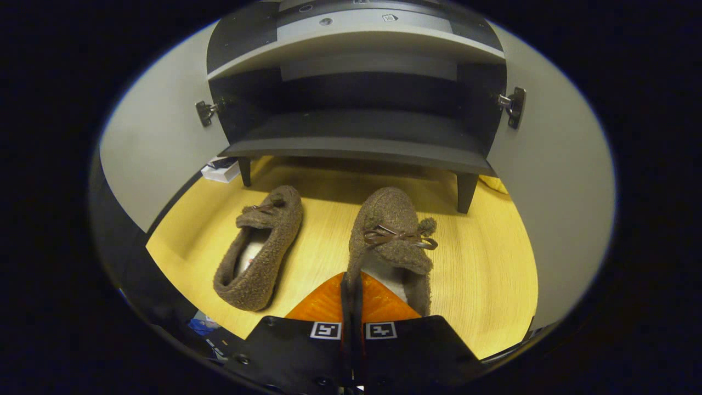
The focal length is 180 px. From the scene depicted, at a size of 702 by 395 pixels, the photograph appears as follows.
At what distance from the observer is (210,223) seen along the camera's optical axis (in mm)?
283

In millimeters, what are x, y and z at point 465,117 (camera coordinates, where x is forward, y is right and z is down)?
(277, 246, -205)

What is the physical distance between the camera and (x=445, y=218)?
273 millimetres

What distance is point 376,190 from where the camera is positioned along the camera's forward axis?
12.96 inches

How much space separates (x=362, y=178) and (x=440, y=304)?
0.293 meters

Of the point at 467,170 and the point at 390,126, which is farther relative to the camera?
the point at 390,126

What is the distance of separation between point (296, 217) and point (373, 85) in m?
0.394

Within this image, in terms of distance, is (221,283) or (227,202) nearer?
(221,283)

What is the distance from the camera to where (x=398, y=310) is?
0.084m

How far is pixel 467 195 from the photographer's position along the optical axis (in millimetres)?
250

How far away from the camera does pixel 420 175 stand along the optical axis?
0.356 m

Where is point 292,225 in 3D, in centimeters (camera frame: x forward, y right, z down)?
(23.0, -8.2, 3.7)

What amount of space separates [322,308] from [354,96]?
1.569 ft

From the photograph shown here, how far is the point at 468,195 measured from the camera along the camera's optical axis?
0.819 feet

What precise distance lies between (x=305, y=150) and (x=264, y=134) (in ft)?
0.466

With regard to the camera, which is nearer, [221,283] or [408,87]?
[221,283]

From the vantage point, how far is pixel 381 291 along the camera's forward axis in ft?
0.359

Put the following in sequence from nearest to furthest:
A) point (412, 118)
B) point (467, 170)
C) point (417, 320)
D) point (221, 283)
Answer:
point (417, 320) < point (221, 283) < point (467, 170) < point (412, 118)

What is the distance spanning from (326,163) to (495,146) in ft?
1.129

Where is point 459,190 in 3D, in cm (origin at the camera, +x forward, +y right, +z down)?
(25.8, 18.5, -2.2)

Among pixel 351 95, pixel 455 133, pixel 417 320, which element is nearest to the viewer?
pixel 417 320

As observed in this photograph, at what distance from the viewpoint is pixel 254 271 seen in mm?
150

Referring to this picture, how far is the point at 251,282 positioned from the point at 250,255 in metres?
0.065
